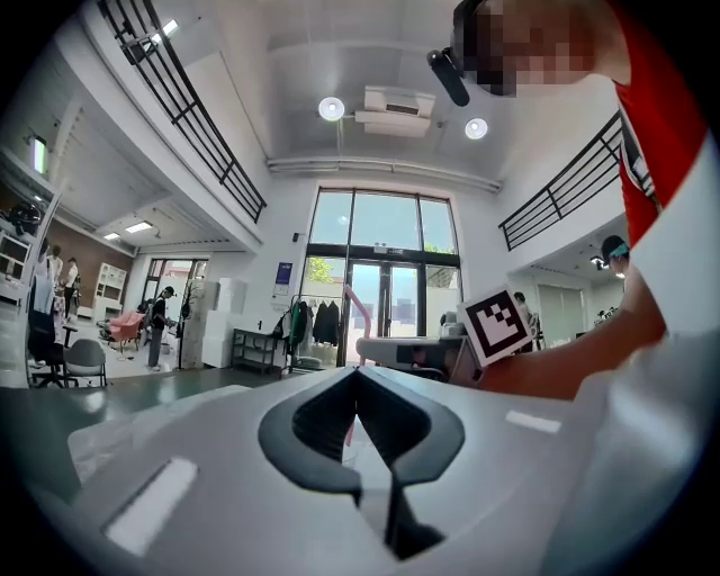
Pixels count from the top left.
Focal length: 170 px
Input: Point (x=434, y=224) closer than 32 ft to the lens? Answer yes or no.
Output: yes
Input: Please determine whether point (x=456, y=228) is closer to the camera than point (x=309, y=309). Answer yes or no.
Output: no
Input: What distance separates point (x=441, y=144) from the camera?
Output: 11.7 ft
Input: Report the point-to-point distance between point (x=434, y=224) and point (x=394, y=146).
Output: 8.0 ft
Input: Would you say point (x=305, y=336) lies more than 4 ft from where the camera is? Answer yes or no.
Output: yes
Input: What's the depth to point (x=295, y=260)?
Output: 11.4 ft
